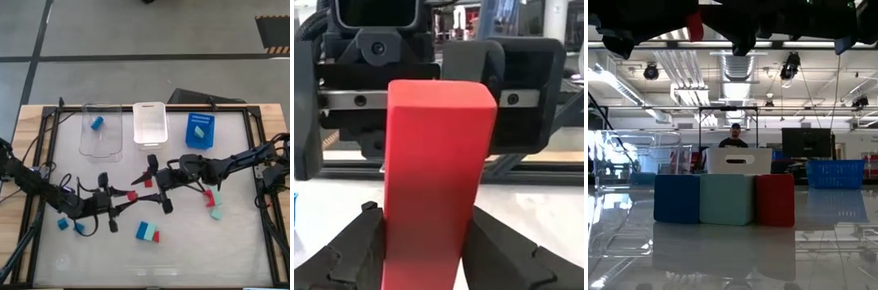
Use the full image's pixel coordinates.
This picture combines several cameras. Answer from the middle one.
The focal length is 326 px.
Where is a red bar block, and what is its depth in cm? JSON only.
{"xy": [432, 183], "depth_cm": 9.3}
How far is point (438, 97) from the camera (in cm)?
8.6
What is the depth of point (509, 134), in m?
0.186
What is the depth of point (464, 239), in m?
0.101
